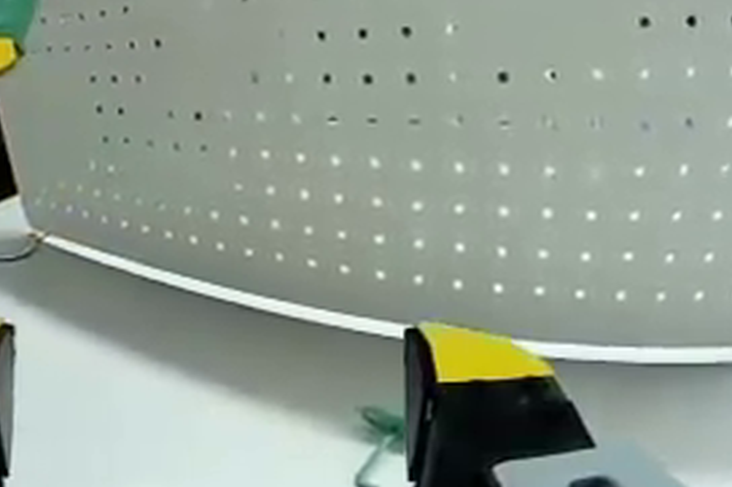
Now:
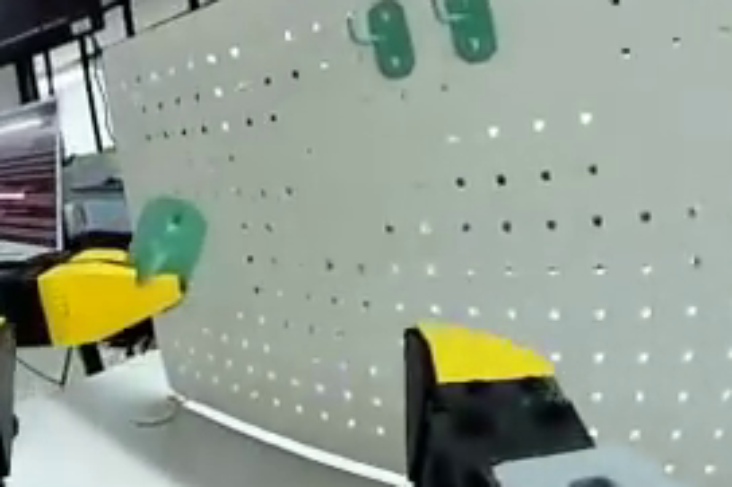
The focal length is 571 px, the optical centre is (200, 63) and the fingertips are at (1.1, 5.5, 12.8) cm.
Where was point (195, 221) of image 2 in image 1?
out of view
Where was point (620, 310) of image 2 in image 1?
[475, 165]
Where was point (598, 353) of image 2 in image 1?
[458, 205]
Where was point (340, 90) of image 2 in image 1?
out of view
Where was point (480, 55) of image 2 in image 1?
out of view
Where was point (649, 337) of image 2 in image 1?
[508, 193]
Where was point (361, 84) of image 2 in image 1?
out of view
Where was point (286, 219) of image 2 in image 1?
[128, 61]
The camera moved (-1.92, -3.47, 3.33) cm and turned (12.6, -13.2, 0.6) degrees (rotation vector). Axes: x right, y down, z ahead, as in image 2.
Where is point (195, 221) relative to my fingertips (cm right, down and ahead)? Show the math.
In image 1: out of view, so can't triangulate
Depth ~ 20.0 cm
Right of the camera ~ -0.2 cm
Down from the camera ~ 5.7 cm
Offset = (right, down, depth) - fingertips = (-0.2, 5.7, 20.0) - (1.1, 5.5, 12.8) = (-1.3, 0.2, 7.2) cm
Between the fingers? no
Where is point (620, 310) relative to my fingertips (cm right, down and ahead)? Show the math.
In image 1: (475, 165)
Lens distortion: too large to triangulate
Depth ~ 20.7 cm
Right of the camera ~ 21.0 cm
Down from the camera ~ 12.4 cm
Offset = (right, down, depth) - fingertips = (21.0, 12.4, 20.7) - (1.1, 5.5, 12.8) = (19.9, 6.9, 7.9) cm
Between the fingers? no
